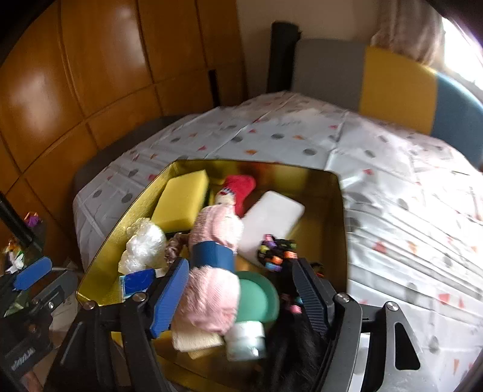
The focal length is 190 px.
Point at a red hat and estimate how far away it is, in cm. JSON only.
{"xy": [238, 188], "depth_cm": 24.7}
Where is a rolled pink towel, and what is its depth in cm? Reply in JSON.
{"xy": [211, 271], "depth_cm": 14.2}
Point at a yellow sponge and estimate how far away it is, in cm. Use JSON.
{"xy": [181, 200], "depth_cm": 24.6}
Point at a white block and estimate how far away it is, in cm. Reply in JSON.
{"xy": [272, 214], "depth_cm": 22.7}
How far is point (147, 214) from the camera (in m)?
0.269
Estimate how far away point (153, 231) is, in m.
0.216
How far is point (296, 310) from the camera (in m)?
0.136
